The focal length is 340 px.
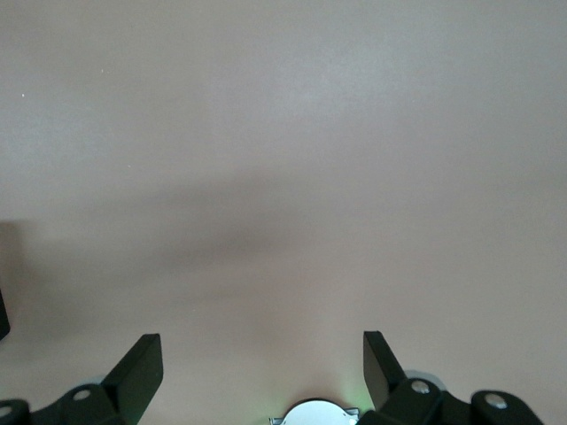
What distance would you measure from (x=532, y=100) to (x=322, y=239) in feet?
1.36

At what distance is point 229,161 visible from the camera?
58.7cm

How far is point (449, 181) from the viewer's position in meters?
0.59

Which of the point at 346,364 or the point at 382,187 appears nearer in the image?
the point at 382,187

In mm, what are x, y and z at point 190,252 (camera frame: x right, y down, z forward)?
(-175, 72, 631)

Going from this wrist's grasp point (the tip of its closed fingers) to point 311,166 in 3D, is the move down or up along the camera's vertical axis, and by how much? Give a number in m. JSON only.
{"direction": "up", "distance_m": 0.142}

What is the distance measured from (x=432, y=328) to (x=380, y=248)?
0.20 m

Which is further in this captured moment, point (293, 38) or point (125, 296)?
point (125, 296)

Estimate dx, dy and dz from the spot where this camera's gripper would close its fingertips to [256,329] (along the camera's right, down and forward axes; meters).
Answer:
(-0.047, 0.168, 0.508)

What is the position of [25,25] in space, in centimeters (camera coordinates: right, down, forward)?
(-40.8, -29.6, 53.3)

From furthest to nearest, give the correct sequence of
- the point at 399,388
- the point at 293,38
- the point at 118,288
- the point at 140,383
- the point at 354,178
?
1. the point at 118,288
2. the point at 354,178
3. the point at 293,38
4. the point at 140,383
5. the point at 399,388

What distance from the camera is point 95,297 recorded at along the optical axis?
659mm

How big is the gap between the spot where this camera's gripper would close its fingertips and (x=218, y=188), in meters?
0.46

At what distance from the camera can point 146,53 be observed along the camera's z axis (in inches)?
21.36

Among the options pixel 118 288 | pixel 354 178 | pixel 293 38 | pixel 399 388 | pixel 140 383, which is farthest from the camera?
pixel 118 288

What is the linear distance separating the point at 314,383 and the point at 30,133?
705mm

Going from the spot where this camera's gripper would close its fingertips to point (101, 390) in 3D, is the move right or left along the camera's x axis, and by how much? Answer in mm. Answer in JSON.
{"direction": "left", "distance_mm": 48}

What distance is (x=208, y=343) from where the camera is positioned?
681mm

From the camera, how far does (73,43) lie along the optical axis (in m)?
0.54

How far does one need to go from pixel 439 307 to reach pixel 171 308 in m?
0.52

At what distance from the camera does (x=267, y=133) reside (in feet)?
1.88

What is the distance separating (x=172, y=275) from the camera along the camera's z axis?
0.64 metres

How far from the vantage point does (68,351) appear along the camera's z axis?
69.1 centimetres

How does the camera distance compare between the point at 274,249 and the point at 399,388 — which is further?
the point at 274,249

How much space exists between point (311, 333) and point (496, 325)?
1.189ft

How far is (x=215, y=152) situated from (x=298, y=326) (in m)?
0.36

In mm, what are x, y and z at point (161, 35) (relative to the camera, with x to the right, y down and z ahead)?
(-196, -281, 536)
